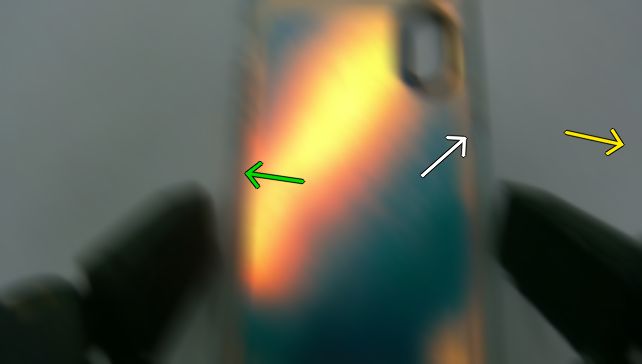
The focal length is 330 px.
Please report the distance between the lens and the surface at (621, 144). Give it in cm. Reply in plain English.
Roughly 11.0 cm from the viewpoint.
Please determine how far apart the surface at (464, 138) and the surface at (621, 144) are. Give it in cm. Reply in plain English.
About 5.3 cm apart.
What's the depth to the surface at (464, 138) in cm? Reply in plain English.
I'd say 11.0 cm.
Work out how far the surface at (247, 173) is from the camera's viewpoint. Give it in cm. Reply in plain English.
About 10.7 cm from the camera.
